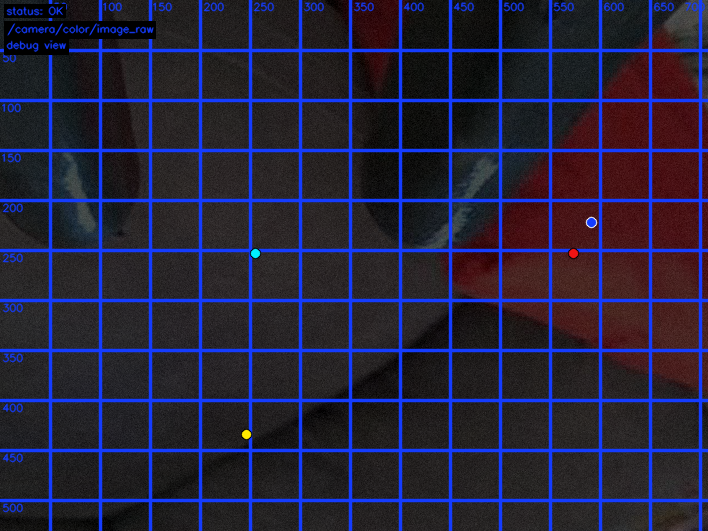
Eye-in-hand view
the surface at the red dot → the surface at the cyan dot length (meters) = 0.194
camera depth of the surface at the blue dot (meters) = 0.515
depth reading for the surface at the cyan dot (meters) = 0.566
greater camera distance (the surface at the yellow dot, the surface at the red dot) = surface at the yellow dot
